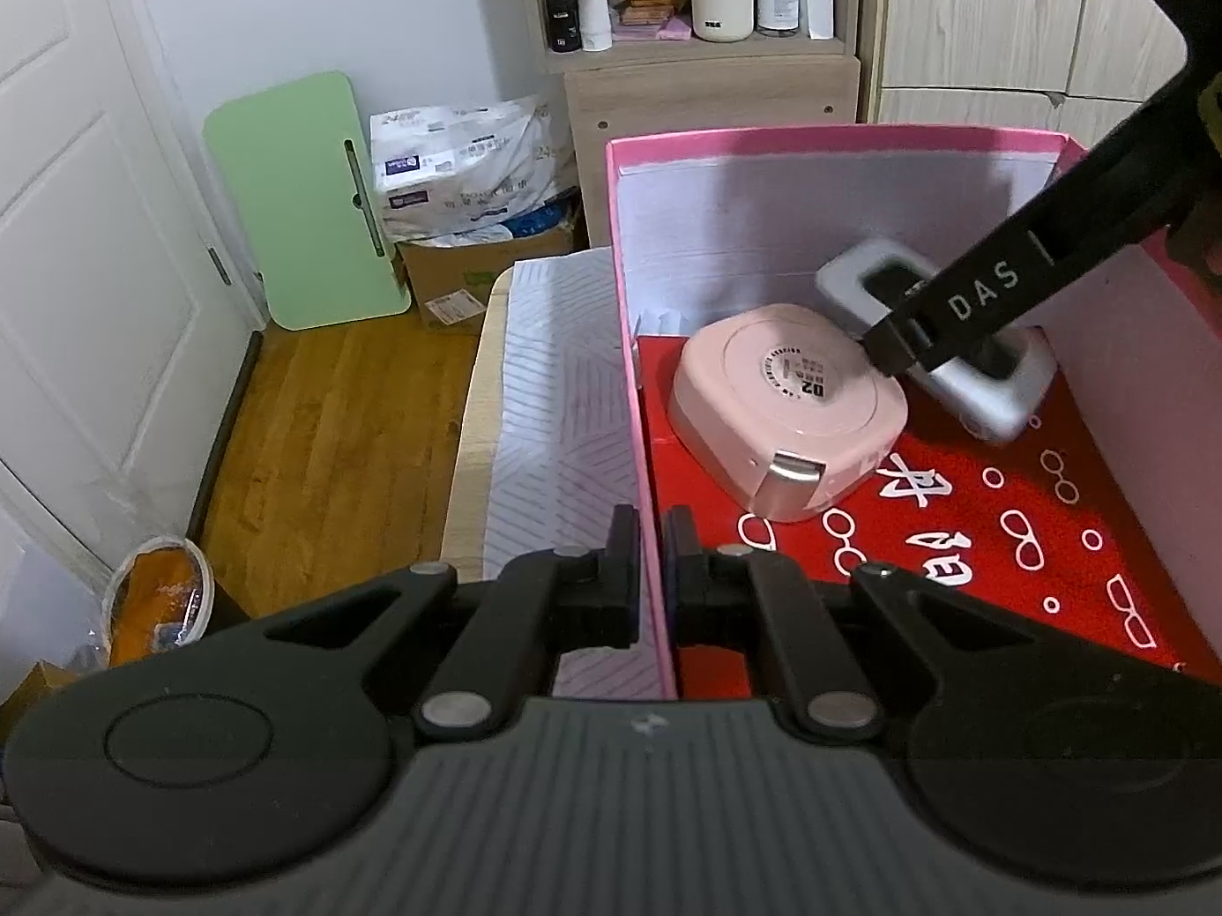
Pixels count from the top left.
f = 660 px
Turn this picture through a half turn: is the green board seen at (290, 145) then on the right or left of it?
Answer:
right
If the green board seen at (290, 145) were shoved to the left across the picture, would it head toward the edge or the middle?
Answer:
the edge
